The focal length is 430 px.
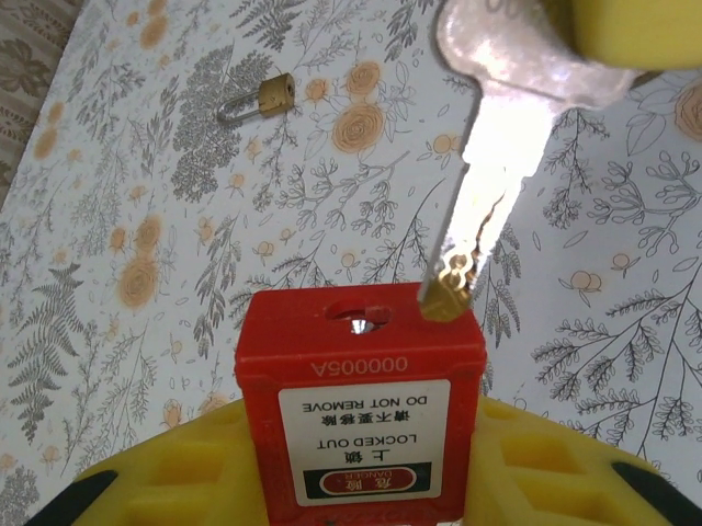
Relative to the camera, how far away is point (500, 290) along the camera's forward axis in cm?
22.8

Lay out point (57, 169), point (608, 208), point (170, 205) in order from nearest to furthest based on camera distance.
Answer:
point (608, 208)
point (170, 205)
point (57, 169)

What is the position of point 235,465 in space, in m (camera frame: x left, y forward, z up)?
(0.018, 0.066, -0.031)

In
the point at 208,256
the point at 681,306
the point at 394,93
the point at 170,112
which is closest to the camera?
the point at 681,306

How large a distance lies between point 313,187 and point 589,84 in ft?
0.860

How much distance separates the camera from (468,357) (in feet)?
0.209

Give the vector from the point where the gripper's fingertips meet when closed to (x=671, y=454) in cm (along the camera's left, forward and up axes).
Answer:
(-13.3, 8.6, -4.7)

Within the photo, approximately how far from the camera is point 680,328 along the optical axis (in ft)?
0.625

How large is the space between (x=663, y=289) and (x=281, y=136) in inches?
10.40

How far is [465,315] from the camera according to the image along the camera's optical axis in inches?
2.75

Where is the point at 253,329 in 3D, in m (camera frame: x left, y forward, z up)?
(0.016, 0.068, -0.010)

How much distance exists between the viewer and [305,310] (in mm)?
72

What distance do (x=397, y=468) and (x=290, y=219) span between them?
0.804 feet

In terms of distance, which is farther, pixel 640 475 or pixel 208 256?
pixel 208 256

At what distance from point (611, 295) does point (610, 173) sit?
0.213 feet

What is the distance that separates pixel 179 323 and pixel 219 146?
0.149 meters

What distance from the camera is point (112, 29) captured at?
49.5cm

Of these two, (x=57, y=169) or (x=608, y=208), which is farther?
(x=57, y=169)

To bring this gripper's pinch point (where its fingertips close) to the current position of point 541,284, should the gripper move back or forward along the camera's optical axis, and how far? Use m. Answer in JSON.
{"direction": "forward", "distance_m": 0.127}

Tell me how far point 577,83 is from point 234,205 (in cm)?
30.7

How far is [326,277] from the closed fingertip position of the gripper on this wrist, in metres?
0.186

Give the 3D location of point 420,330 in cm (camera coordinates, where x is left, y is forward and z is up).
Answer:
(-1.0, 6.6, -1.0)

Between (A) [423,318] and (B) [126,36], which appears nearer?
(A) [423,318]

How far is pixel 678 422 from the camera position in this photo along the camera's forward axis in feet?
0.597

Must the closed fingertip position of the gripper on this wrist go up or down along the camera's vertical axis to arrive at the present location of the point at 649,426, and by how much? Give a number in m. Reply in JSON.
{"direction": "down", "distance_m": 0.037}

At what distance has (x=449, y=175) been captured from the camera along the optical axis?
260 millimetres

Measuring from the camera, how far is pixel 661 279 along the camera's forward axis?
0.199 meters
